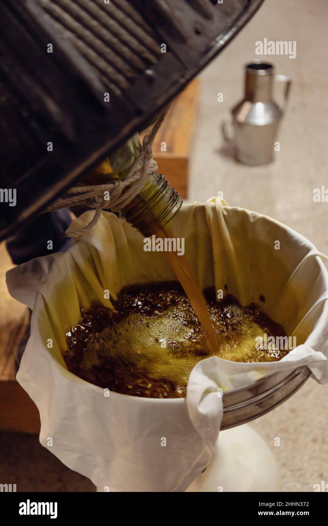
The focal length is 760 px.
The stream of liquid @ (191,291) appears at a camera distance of 801 mm.
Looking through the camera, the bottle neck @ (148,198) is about 713 mm away.
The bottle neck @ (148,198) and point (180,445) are 228 mm apart.
